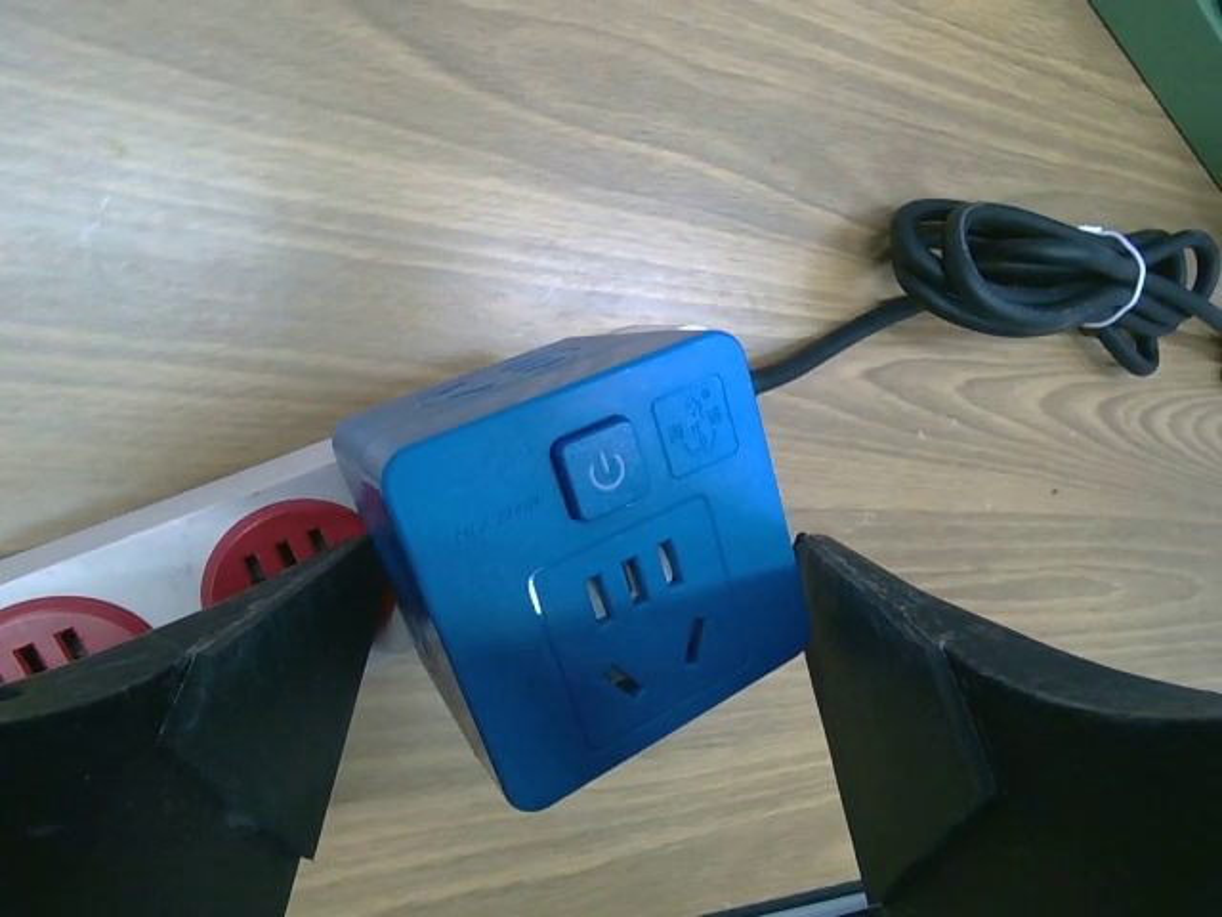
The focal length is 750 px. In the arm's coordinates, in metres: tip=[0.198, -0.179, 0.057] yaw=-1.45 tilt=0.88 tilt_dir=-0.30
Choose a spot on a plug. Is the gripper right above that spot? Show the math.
Plug: pixel (569, 505)
Going straight down, the gripper lands at: (587, 550)
Error right in the image ≈ -0.018 m
Error up in the image ≈ 0.015 m
Image right, in the arm's axes = (cos(yaw), sin(yaw)) = (cos(-1.45), sin(-1.45)) = (0.121, -0.993)
Image up, in the arm's axes = (-sin(yaw), cos(yaw)) = (0.993, 0.121)
Move = error right × image right + error up × image up = -0.018 × (0.121, -0.993) + 0.015 × (0.993, 0.121) = (0.013, 0.020) m
Goal = tip + move = (0.198, -0.179) + (0.013, 0.020) = (0.211, -0.159) m
Length of the move = √(0.013² + 0.020²) = 0.024 m
Lined up (within 0.02 m)? 0.024 ≥ 0.02, so no
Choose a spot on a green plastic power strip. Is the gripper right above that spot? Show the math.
Green plastic power strip: pixel (1169, 39)
Going straight down, the gripper lands at: (587, 550)
Error right in the image ≈ 0.241 m
Error up in the image ≈ 0.155 m
Image right, in the arm's axes = (cos(yaw), sin(yaw)) = (cos(-1.45), sin(-1.45)) = (0.121, -0.993)
Image up, in the arm's axes = (-sin(yaw), cos(yaw)) = (0.993, 0.121)
Move = error right × image right + error up × image up = 0.241 × (0.121, -0.993) + 0.155 × (0.993, 0.121) = (0.183, -0.221) m
Goal = tip + move = (0.198, -0.179) + (0.183, -0.221) = (0.381, -0.400) m
Length of the move = √(0.183² + (-0.221)²) = 0.287 m
Lined up (within 0.02 m)? 0.287 ≥ 0.02, so no
